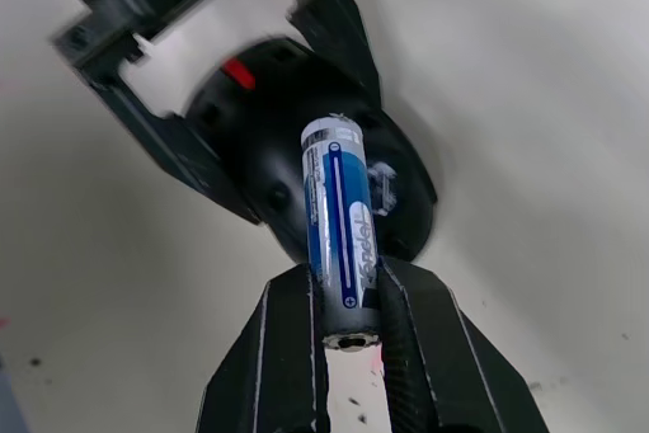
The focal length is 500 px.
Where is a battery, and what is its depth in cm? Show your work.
Position in the image: (339, 217)
Edges: (308, 233), (374, 227)
Size in the image = √((374 − 308)² + (233 − 227)²) = 66 px
Real size ≈ 1.4 cm
Distance from the camera = focal length × real size ÷ size in the image = 500 × 1.4 ÷ 66 = 10.6 cm
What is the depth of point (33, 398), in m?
0.189
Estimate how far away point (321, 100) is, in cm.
17.5
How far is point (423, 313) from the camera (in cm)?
7.5
